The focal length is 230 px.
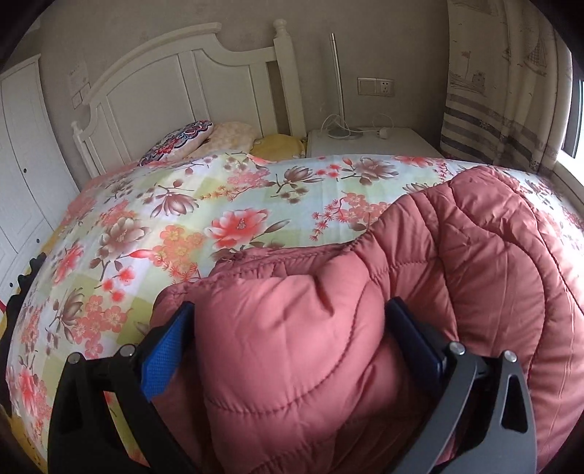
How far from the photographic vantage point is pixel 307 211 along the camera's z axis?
280 mm

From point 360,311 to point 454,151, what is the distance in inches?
34.44

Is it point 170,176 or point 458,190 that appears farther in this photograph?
point 170,176

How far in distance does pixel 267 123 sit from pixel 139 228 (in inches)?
33.76

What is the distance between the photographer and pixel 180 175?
32.6cm

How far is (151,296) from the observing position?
0.195 metres

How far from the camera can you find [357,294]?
0.099m

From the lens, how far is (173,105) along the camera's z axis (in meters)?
0.853

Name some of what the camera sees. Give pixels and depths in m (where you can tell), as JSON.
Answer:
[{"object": "lamp", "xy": [338, 84], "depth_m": 0.765}, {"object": "curtain", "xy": [504, 91]}, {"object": "white nightstand", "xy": [376, 142], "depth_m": 0.758}, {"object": "flowered bedspread", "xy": [183, 226], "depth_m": 0.266}, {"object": "pink quilted jacket", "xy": [475, 255], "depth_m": 0.092}, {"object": "white headboard", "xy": [183, 80], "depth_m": 0.766}]

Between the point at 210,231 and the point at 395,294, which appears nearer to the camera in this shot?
the point at 395,294

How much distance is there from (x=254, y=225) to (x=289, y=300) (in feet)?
0.647

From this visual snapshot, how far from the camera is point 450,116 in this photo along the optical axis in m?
0.595

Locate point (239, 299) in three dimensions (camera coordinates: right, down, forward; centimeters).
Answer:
(-2.0, 2.3, 8.4)

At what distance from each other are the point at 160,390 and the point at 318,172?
13.53 inches

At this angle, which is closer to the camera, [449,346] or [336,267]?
[449,346]

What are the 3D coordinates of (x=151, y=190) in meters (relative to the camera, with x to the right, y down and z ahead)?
(-0.214, -0.077, 0.292)

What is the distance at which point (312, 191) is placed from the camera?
30.9cm

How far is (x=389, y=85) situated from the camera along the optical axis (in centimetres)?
76.0
